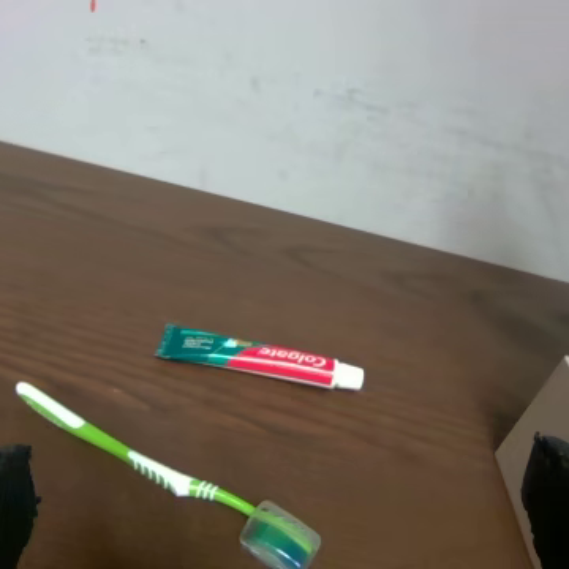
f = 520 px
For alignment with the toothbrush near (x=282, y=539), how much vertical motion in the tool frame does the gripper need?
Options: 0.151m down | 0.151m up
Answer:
0.151m down
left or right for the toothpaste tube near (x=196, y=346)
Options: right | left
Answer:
left
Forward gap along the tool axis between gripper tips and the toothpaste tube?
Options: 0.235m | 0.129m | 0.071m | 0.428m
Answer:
0.235m
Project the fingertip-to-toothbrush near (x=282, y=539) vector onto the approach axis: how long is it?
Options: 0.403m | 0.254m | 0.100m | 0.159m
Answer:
0.100m
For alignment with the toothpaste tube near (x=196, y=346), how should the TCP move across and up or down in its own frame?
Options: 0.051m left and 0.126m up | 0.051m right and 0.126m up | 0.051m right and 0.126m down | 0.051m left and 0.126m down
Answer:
0.051m left and 0.126m down
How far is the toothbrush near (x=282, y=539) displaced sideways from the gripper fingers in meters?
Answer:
0.007m right.
